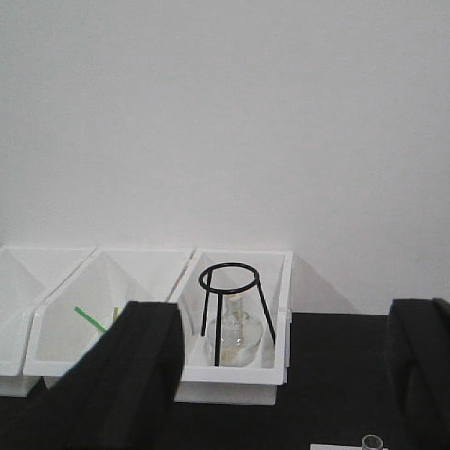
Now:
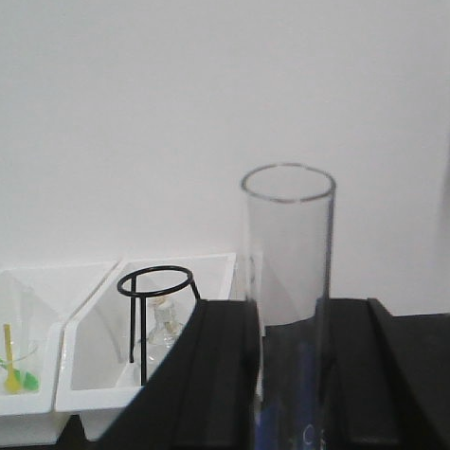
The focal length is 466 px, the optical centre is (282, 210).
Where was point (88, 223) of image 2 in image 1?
[170, 215]
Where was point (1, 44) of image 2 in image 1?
[107, 61]
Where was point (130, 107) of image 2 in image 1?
[212, 122]
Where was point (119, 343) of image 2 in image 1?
[193, 319]
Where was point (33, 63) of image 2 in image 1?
[133, 80]
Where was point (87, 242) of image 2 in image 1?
[168, 230]
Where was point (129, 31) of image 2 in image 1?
[217, 57]
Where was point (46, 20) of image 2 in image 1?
[147, 43]
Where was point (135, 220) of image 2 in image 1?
[209, 216]
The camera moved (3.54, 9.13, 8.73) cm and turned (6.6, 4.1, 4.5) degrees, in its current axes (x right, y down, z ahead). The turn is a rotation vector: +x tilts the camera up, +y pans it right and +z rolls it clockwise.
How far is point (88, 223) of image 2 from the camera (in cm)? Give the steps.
Match in image 1: (170, 215)
Lens distortion: small
With the camera's turn undone = (170, 215) rotated by (-6.6, -4.1, -4.5) degrees = (136, 280)
Parallax in y = 280 - 223 = 57 px
Pixels from centre = 280 - 210 = 70 px
Depth = (focal length * move down - pixels from centre * move ahead) / parallax = (466 * 9.13 - 70 * 8.73) / 57 = (4254.58 - 611.1) / 57 = 3643.48 / 57 = 63.9 cm
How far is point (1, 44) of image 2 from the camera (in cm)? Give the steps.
Match in image 1: (107, 61)
Lens distortion: small
With the camera's turn undone = (107, 61) rotated by (-6.6, -4.1, -4.5) degrees = (64, 130)
Parallax in y = 130 - 44 = 86 px
Pixels from centre = 130 - 210 = -80 px
Depth = (focal length * move down - pixels from centre * move ahead) / parallax = (466 * 9.13 - (-80) * 8.73) / 86 = (4254.58 - (-698.4)) / 86 = 4952.98 / 86 = 57.6 cm
